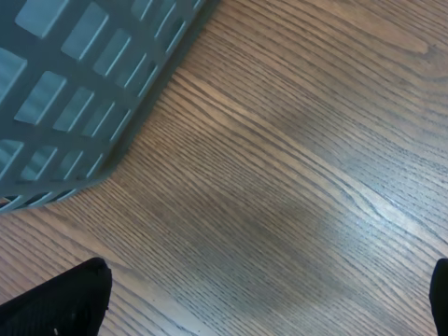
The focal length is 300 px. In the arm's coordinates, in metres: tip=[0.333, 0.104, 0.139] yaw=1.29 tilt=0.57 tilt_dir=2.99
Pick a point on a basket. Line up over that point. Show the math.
Basket: at (74, 60)
Spot straight below the gripper: (281, 231)
Gap right in the image ≈ -0.092 m
Gap up in the image ≈ 0.088 m
Image right, in the arm's axes = (cos(yaw), sin(yaw)) = (cos(1.29), sin(1.29)) = (0.277, 0.961)
Image up, in the arm's axes = (-sin(yaw), cos(yaw)) = (-0.961, 0.277)
Move = gap right * image right + gap up * image up = -0.092 * (0.277, 0.961) + 0.088 * (-0.961, 0.277) = (-0.110, -0.064) m
Goal = tip + move = (0.333, 0.104) + (-0.110, -0.064) = (0.223, 0.040) m
Distance to move = sqrt((-0.110)^2 + (-0.064)^2) = 0.127 m
Lined up already (within 0.02 m)? 0.127 >= 0.02, so no
